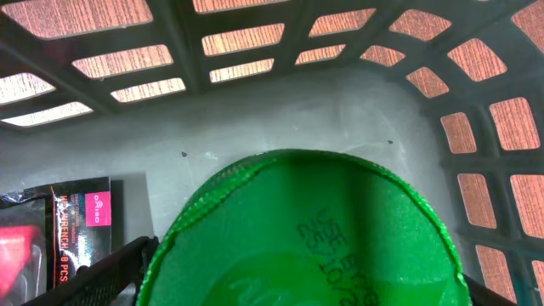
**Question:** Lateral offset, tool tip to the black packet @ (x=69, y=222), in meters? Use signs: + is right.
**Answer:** -0.084

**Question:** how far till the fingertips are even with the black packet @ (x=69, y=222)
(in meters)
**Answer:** 0.019

